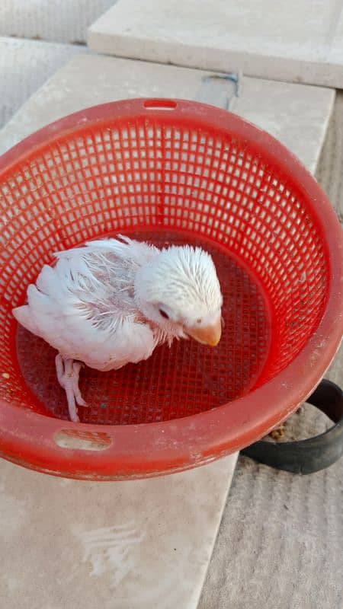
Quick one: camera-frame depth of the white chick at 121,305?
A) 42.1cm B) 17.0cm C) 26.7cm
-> A
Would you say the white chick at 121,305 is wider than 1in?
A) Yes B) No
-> A
